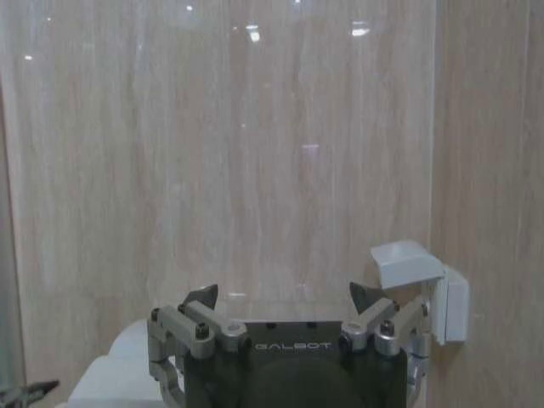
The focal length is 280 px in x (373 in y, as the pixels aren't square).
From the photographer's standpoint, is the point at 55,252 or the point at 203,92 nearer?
the point at 203,92

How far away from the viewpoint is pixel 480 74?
1.524ft

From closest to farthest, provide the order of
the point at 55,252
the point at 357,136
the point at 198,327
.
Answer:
the point at 198,327 < the point at 357,136 < the point at 55,252

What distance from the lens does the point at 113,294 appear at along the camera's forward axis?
0.708m

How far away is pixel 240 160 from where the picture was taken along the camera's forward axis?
25.89 inches

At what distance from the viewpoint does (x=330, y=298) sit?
0.659 meters

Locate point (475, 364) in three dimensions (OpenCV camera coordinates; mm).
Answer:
(356, 208, 479)

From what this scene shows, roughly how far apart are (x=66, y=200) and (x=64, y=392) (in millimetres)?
381

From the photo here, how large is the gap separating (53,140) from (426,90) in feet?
2.998

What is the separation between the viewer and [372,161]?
2.078 feet

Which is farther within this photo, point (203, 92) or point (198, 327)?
point (203, 92)

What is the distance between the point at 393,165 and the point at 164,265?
0.582 m

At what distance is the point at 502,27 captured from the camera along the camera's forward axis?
417 mm

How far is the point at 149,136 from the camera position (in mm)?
674

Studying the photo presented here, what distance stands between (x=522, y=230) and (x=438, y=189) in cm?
22.9

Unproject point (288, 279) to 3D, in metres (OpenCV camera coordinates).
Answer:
(0.036, 0.130, 0.666)

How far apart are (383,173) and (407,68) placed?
185 millimetres

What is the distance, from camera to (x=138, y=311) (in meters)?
0.704

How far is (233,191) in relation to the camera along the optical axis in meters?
0.664

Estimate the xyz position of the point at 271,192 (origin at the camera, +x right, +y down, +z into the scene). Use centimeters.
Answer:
(-0.5, -2.6, 65.6)

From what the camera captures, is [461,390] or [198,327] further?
[461,390]

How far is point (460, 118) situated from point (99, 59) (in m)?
0.816

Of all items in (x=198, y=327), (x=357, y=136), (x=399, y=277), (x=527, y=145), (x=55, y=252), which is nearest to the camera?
(x=198, y=327)
